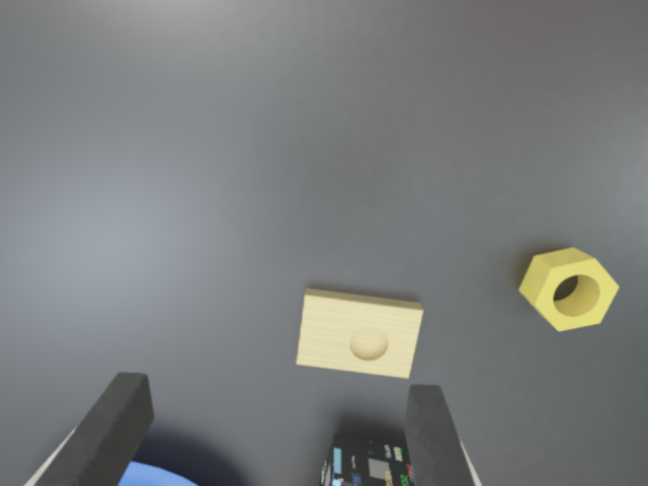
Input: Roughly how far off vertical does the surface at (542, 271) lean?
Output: 0 deg
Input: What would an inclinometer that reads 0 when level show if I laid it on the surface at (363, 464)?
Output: 90 deg
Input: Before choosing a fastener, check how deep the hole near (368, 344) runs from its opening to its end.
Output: 0.4 cm
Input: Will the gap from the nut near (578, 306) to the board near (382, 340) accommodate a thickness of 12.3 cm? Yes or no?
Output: no
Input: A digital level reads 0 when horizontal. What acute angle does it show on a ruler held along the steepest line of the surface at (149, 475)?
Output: 23 deg
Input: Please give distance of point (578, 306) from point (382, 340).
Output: 11.3 cm
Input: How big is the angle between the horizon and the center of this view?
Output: 74 deg
